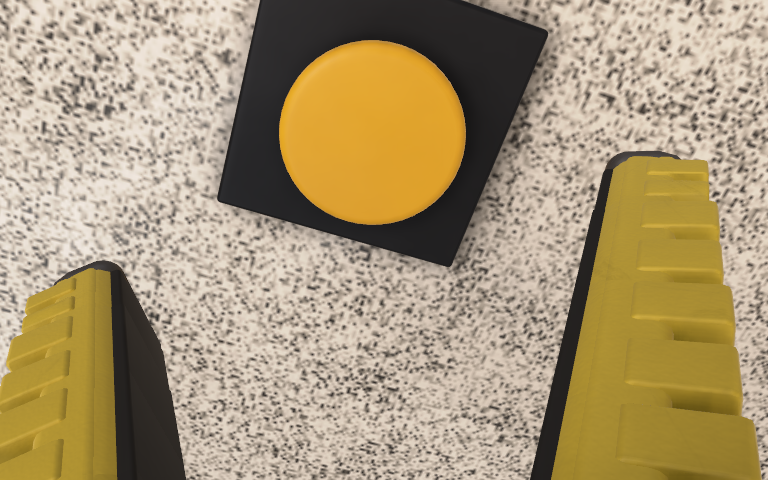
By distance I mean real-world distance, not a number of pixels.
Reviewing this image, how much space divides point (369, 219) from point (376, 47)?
0.065m

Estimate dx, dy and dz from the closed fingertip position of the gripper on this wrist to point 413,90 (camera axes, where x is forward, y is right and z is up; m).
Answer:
(0.076, 0.015, 0.058)

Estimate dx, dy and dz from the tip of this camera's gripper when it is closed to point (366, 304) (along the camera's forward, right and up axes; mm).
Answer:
(159, -4, -27)

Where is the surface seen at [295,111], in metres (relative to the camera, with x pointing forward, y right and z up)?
(0.219, -0.032, 0.046)

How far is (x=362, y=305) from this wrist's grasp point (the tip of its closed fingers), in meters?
0.162

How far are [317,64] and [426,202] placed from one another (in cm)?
6.6

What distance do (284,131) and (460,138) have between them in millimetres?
65

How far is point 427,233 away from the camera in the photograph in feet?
0.892

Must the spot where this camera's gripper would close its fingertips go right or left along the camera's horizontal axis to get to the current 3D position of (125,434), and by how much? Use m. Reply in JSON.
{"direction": "left", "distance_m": 0.033}

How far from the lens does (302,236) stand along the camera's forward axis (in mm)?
283

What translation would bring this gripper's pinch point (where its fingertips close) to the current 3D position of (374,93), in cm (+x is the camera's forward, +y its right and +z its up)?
(7.6, 0.1, 5.7)

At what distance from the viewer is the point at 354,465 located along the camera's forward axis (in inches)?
13.65

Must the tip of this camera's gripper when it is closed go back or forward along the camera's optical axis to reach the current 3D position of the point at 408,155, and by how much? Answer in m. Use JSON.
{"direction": "forward", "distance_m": 0.086}

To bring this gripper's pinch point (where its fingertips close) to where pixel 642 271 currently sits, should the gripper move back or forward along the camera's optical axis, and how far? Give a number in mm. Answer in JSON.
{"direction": "back", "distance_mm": 50}

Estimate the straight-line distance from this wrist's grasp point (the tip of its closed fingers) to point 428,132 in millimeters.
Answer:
96

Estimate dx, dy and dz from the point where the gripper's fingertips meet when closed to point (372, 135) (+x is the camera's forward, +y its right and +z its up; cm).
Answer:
(8.3, 0.0, 4.4)

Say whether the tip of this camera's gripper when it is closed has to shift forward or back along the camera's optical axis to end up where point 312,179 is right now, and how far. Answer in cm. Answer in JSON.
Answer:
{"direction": "forward", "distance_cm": 9.0}

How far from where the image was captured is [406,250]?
0.276 m

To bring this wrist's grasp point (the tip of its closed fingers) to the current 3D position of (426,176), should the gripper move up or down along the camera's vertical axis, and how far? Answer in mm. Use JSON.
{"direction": "up", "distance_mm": 29}

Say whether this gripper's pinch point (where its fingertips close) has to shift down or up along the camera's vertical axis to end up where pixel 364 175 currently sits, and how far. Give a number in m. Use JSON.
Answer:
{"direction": "up", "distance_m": 0.030}
